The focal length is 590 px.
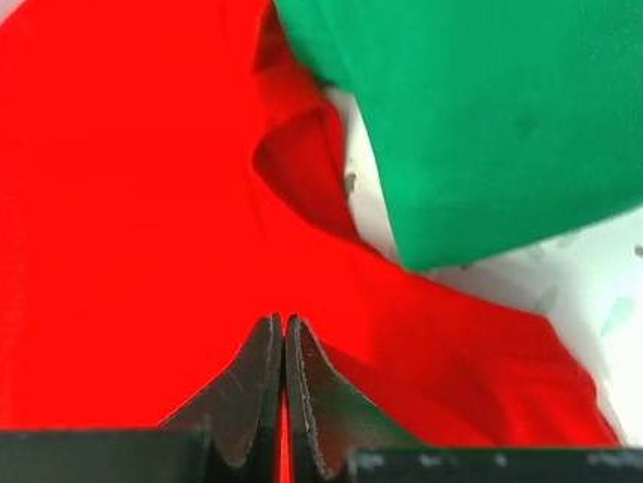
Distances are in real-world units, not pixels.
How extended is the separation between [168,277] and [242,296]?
5.3 centimetres

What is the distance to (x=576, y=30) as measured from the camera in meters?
0.164

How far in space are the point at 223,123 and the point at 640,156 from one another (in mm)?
193

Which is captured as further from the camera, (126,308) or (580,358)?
(126,308)

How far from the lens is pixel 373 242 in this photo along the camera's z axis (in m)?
0.270

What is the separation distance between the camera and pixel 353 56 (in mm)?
208

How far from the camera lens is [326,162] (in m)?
0.266

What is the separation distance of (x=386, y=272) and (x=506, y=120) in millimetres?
90

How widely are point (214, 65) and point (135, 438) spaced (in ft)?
0.929

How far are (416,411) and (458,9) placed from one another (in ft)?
0.499

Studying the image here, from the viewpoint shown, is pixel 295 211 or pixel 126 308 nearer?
pixel 295 211

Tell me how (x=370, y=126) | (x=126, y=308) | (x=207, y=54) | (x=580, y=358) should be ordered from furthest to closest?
(x=126, y=308)
(x=207, y=54)
(x=580, y=358)
(x=370, y=126)

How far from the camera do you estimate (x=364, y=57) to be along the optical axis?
205mm

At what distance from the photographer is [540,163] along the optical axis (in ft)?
0.590

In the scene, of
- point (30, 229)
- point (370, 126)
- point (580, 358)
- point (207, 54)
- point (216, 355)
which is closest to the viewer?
point (370, 126)

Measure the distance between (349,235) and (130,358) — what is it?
0.581ft

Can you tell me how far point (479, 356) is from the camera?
23.2 centimetres

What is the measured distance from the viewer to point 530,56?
0.564 ft

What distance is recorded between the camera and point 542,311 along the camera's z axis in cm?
24.1

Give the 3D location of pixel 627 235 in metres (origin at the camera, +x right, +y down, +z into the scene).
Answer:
(0.113, -0.002, 0.224)

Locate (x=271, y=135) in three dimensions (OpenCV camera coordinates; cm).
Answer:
(-2.1, -4.4, 24.4)

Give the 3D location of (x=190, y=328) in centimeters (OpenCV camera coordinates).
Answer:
(-7.4, 4.9, 32.8)
